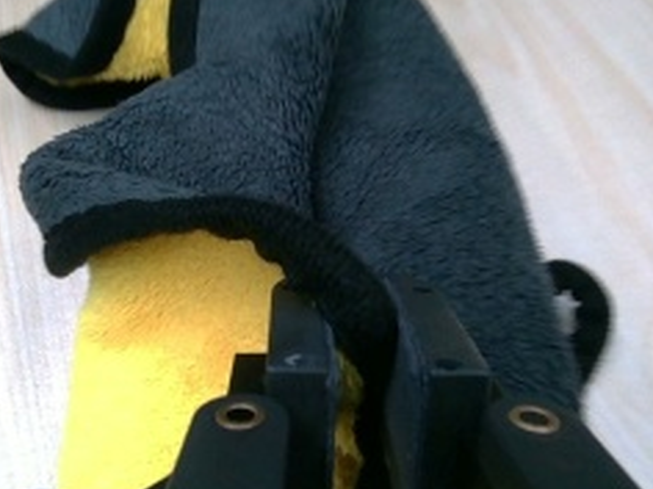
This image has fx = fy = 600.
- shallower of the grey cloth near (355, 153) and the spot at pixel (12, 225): grey cloth near (355, 153)
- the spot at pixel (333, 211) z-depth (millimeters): 130
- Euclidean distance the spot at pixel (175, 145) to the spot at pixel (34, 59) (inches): 3
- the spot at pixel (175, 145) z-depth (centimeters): 13
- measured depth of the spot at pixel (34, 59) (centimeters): 18
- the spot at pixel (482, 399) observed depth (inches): 3
